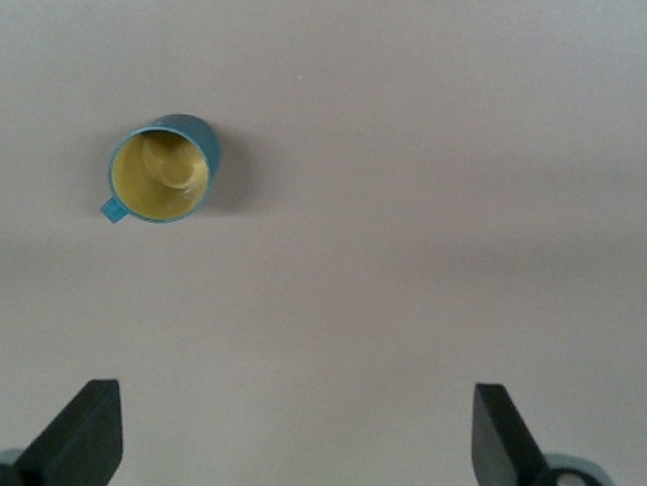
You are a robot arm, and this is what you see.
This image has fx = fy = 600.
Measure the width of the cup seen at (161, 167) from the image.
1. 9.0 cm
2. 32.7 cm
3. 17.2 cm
1.
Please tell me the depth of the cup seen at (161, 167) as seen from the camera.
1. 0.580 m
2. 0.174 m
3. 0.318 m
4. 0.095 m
1.
